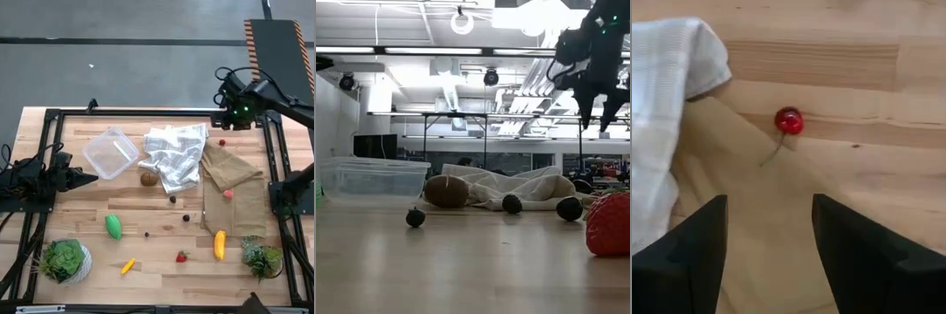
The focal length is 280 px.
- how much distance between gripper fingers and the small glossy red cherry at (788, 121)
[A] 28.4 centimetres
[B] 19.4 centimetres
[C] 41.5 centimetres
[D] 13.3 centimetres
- [D]
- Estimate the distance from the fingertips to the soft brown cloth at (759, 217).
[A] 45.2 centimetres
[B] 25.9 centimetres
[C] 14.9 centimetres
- [C]
